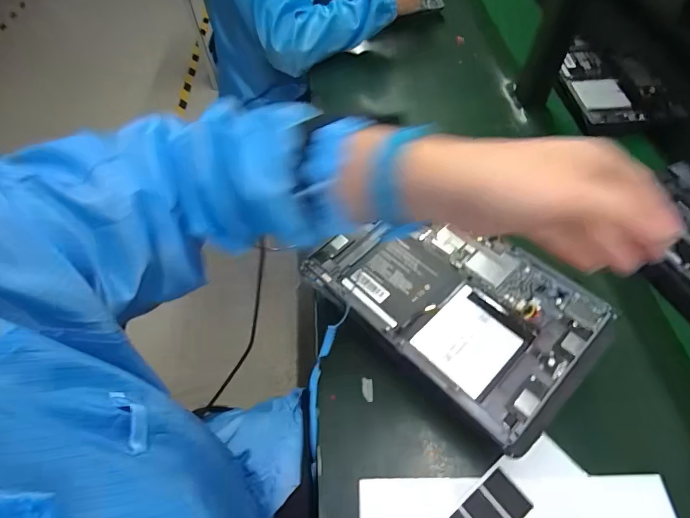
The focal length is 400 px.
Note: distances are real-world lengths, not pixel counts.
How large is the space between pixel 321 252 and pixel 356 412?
0.173 m

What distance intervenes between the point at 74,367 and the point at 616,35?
1.020 meters

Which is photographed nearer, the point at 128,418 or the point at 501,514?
the point at 128,418

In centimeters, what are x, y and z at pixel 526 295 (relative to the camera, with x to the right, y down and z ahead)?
(17.5, 3.6, 38.4)

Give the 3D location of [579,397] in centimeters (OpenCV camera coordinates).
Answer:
(32.4, 19.1, 54.7)

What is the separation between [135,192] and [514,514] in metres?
0.408

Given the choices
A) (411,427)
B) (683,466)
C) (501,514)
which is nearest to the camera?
(501,514)

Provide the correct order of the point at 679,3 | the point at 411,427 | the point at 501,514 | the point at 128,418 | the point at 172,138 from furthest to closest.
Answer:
the point at 679,3, the point at 411,427, the point at 501,514, the point at 172,138, the point at 128,418

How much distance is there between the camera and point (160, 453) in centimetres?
25.6

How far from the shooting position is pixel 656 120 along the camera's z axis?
0.629 meters

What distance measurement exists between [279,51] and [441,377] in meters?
0.673

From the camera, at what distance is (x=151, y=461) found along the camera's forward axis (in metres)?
0.243

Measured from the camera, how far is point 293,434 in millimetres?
550

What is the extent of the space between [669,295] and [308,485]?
530 mm

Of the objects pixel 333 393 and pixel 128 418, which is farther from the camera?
pixel 333 393

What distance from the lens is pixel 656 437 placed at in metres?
0.486

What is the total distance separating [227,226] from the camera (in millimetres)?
324

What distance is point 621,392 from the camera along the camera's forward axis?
51.9cm

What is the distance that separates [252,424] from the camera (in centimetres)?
54.9

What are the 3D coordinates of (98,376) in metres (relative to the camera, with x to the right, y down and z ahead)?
(-0.150, 0.071, 0.241)

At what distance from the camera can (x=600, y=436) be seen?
20.44 inches

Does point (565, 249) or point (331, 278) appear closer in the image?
point (565, 249)

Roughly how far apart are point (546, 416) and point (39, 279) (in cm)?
36.9
